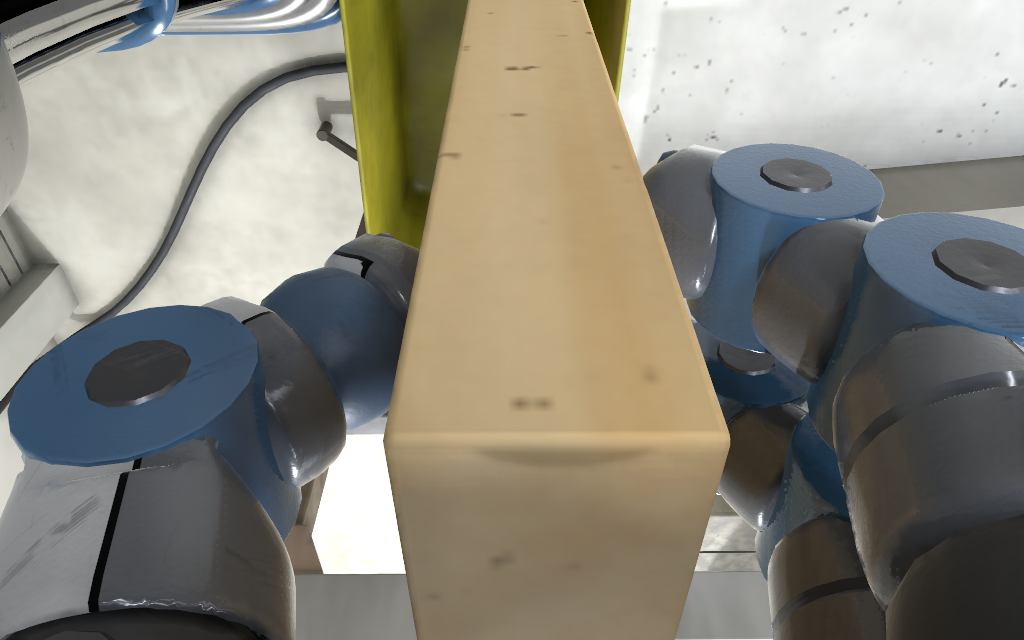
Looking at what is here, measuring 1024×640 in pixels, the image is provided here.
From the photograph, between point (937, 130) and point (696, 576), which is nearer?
point (937, 130)

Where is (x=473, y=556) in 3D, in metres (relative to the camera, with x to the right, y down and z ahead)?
(-0.004, 0.023, 0.068)

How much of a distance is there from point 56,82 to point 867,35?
1.237 meters

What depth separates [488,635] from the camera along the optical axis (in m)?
0.078

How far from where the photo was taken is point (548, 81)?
128 mm

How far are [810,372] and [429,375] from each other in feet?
0.154

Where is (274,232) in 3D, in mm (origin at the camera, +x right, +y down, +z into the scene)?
(-452, -167, 1311)

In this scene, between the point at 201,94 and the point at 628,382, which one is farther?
the point at 201,94

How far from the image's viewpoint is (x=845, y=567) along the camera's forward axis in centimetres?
7.9

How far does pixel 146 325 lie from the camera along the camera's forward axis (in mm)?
85

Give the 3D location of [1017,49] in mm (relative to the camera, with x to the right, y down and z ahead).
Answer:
(267, -143, 364)

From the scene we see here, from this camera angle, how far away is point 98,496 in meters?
0.063

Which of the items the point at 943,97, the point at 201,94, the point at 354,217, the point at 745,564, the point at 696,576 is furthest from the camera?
the point at 745,564

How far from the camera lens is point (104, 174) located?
1234mm

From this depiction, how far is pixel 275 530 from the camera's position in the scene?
0.072 m

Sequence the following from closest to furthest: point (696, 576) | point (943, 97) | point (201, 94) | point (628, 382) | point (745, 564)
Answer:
point (628, 382)
point (943, 97)
point (696, 576)
point (201, 94)
point (745, 564)

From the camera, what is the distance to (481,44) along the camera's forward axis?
14.6cm

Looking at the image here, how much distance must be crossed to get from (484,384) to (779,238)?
0.043 metres

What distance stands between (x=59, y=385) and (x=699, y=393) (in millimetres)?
69

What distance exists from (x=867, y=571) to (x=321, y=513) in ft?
6.349

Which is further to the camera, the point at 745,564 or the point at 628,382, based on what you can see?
the point at 745,564

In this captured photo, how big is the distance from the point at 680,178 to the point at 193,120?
1.262m

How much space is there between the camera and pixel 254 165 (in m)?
1.226
